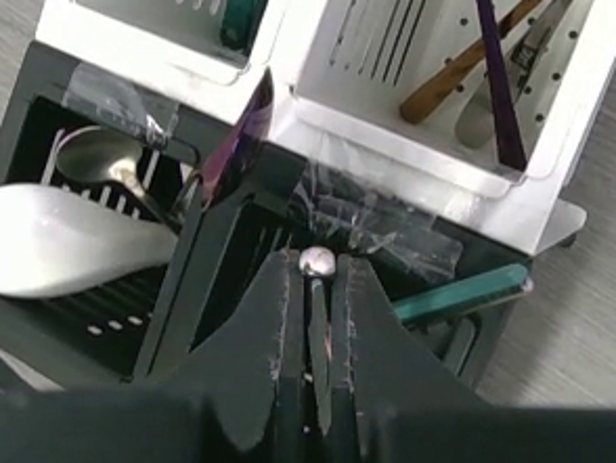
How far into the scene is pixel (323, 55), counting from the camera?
~25.1cm

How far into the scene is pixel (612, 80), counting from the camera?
~32.9cm

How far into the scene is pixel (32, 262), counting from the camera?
~29.0cm

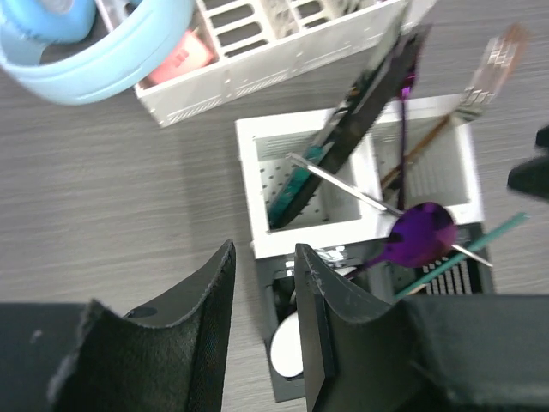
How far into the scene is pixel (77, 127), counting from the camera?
~37.0cm

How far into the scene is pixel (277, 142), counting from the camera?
~27.7cm

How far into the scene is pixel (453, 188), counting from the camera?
~28.7cm

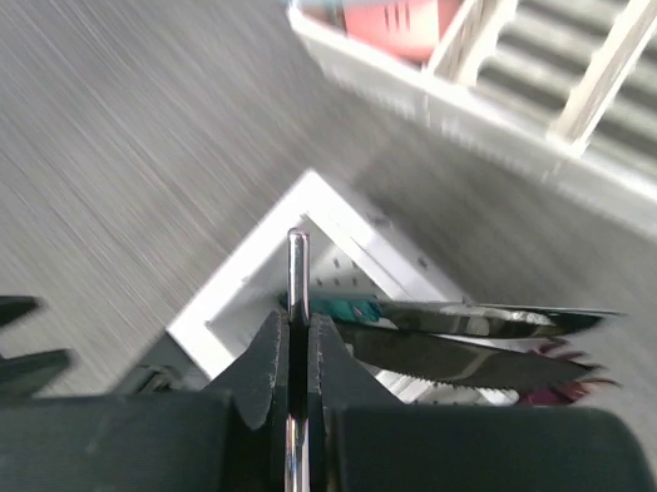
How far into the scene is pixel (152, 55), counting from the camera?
~38.6cm

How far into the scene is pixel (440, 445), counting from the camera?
~3.3cm

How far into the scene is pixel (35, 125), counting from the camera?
~41.3cm

